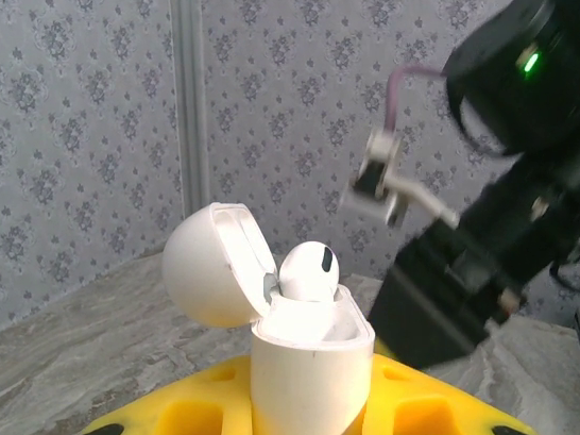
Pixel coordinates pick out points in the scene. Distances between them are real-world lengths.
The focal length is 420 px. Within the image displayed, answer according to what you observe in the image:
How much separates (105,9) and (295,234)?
0.489 meters

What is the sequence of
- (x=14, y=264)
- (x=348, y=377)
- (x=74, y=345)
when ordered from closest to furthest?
(x=348, y=377) → (x=74, y=345) → (x=14, y=264)

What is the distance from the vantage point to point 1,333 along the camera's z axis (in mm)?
540

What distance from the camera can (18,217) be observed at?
0.584m

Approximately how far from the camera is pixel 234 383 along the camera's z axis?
7.2 centimetres

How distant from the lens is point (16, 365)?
0.486 m

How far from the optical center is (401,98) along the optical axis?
671mm

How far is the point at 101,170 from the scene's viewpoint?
0.690 m

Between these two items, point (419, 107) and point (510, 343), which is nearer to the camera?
point (510, 343)

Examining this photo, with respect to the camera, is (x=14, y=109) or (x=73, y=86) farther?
(x=73, y=86)

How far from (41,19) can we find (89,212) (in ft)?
0.936

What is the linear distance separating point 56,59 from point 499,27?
0.593 meters

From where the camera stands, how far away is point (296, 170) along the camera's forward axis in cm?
77.9

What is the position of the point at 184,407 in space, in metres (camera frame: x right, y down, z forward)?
(-0.017, 0.031, 0.067)

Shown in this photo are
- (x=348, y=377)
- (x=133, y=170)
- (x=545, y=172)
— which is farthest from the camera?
(x=133, y=170)

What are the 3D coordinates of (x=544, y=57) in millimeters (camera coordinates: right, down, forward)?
(111, -70, 181)

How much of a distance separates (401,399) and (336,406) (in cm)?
1.3

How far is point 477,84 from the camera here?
18.6 centimetres

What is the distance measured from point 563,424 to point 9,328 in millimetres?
684

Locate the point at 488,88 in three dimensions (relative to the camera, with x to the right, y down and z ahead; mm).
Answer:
(89, -57, 186)

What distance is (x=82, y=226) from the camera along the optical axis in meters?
0.678

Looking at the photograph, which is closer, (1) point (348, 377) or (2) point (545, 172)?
(1) point (348, 377)
